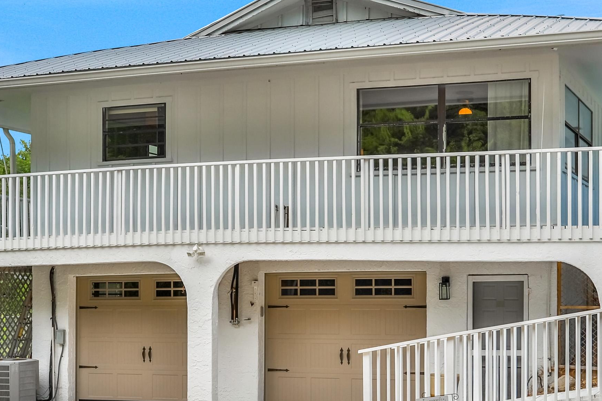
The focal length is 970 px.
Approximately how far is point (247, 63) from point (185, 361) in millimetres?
5125

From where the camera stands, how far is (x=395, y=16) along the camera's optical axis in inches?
648

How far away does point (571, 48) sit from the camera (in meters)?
12.6

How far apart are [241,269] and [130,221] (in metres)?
1.92

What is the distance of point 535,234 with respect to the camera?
37.8 ft

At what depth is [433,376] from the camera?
12.9 metres

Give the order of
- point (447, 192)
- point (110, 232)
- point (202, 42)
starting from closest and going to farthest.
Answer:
1. point (447, 192)
2. point (110, 232)
3. point (202, 42)

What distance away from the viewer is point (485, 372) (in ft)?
35.2

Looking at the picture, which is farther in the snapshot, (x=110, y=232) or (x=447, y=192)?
(x=110, y=232)

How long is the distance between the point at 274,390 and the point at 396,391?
4.22m

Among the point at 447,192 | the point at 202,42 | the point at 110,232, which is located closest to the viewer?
the point at 447,192

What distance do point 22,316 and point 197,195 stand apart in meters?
4.50

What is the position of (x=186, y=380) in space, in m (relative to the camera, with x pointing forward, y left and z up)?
(15.03, 1.77, -2.80)

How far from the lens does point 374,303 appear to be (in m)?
14.4

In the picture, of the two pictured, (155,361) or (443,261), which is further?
(155,361)

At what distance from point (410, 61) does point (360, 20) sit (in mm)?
3342

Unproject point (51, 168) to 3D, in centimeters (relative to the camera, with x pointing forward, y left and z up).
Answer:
(1577, 392, 48)

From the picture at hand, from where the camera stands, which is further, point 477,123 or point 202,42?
point 202,42

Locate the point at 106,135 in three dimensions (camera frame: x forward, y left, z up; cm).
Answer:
(1566, 304, 100)

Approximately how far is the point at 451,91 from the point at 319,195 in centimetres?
235

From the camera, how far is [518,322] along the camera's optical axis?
11677mm

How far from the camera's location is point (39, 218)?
14.3m

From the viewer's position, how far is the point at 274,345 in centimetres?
1485
